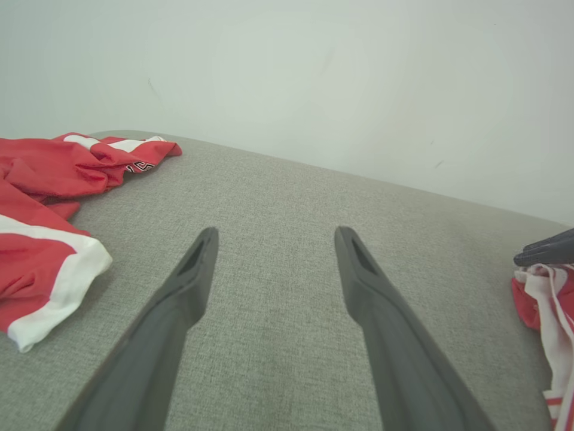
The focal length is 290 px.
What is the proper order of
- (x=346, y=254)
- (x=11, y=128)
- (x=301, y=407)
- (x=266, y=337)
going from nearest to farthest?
(x=346, y=254), (x=301, y=407), (x=266, y=337), (x=11, y=128)

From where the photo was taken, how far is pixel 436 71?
1.672 feet

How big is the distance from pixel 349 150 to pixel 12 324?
558 millimetres

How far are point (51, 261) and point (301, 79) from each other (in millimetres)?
493

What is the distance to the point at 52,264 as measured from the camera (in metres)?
0.147

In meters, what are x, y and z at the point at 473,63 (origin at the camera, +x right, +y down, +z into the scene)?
(0.315, -0.258, 0.498)

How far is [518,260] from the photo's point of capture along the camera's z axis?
27.1cm

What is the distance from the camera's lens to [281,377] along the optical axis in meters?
0.159

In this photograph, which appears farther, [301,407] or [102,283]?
[102,283]

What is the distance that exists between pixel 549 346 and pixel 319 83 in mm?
488

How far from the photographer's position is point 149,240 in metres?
0.223

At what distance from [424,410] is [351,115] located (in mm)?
559

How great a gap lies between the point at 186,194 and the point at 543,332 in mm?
316

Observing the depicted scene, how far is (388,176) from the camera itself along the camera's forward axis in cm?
60.8

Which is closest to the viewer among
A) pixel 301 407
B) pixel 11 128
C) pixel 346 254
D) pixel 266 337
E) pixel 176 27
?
pixel 346 254

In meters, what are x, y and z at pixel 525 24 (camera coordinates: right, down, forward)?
(0.382, -0.306, 0.466)

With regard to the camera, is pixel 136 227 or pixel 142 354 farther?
pixel 136 227

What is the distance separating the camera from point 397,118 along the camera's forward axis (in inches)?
21.72

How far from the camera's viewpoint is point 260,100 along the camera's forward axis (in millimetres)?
553

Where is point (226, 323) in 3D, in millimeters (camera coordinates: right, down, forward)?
(-39, 68, 178)

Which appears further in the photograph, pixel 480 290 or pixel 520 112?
pixel 520 112

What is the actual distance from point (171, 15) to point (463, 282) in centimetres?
59.1

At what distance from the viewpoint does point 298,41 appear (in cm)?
50.2
